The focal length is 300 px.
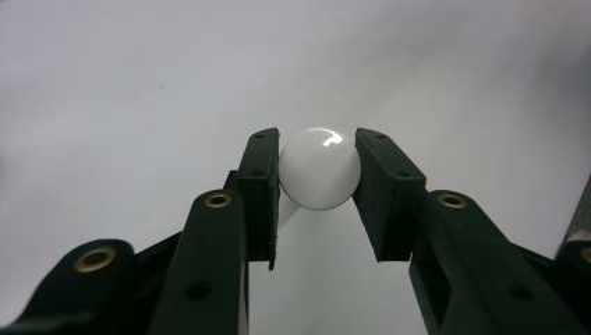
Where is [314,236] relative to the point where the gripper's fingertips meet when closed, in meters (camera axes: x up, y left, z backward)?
(-0.040, -0.001, -0.072)

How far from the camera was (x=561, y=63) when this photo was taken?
0.916ft

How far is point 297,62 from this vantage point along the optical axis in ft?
0.89

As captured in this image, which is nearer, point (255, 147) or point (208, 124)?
point (255, 147)

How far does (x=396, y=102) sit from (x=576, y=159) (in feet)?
0.44

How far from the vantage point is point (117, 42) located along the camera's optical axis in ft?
0.92

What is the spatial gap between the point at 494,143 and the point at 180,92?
0.25m

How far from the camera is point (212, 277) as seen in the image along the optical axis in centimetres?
5.3

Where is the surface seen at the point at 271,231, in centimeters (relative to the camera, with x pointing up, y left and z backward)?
(-1.7, 0.7, -8.4)

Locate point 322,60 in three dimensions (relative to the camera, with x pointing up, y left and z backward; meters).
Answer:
(0.096, -0.024, -0.272)

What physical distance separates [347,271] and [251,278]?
55 millimetres

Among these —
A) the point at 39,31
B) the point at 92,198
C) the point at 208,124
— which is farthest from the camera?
the point at 39,31

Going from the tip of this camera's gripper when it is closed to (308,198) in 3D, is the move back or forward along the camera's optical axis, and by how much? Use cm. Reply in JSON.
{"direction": "back", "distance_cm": 1.9}

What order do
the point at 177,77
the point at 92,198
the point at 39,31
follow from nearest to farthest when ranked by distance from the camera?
the point at 92,198
the point at 177,77
the point at 39,31

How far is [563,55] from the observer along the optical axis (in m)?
0.28

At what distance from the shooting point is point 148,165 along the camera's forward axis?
20.9 centimetres

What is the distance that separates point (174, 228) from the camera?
184 millimetres

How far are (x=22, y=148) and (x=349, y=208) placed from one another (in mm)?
233

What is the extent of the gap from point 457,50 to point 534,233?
0.18m

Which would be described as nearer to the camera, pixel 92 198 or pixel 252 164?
pixel 252 164

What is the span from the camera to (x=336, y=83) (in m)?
0.26

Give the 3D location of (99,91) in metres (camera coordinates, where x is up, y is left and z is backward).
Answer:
(0.063, 0.160, -0.246)

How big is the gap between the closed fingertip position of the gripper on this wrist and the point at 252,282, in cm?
9.1

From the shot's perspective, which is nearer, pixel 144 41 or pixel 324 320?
pixel 324 320

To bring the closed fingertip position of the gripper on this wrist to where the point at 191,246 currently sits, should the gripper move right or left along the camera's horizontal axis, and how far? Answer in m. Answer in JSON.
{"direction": "left", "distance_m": 0.031}

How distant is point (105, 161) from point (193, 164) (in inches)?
2.43

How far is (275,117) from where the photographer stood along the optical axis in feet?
0.77
